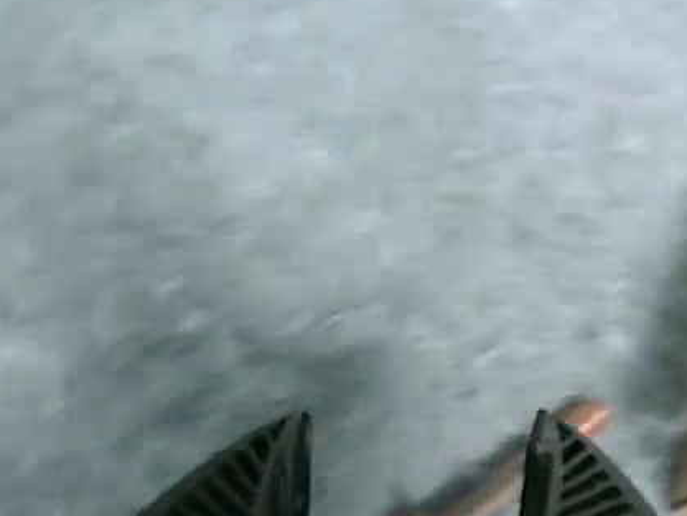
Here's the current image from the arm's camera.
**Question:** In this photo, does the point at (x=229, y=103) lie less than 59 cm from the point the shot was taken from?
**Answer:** Yep

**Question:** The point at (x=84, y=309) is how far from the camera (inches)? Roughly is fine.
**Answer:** 9 in

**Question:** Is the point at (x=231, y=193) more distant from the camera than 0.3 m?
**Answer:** Nope

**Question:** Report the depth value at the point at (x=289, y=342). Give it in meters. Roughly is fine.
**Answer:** 0.22 m

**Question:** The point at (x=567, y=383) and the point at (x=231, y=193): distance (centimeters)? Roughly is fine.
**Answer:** 12 cm

